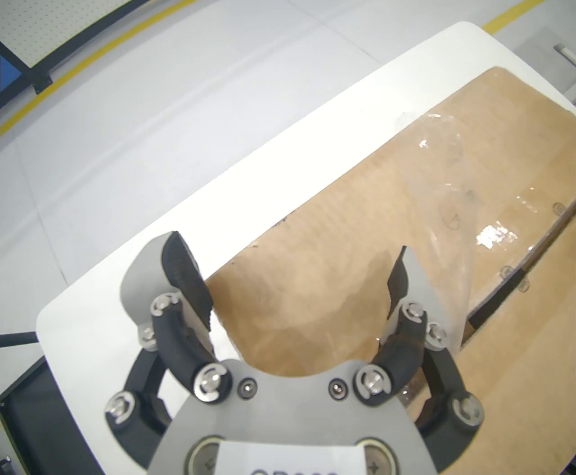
Input: Tell me the distance from the camera to the box at (360, 279). (in millimetres) No need to be exact. Return JSON.
Output: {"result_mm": 128}
Input: distance from camera to the point at (451, 249), in millimetres? No need to be exact. Return JSON.
Output: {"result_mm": 135}
Input: Which one's further back, the half-lifted tape at (451, 203) or the point at (263, 190)? Return JSON.
Output: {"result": "point at (263, 190)"}
Input: Distance of the point at (368, 72) from the lens, in millimetres? No need to be exact. Return JSON.
Output: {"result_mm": 1193}
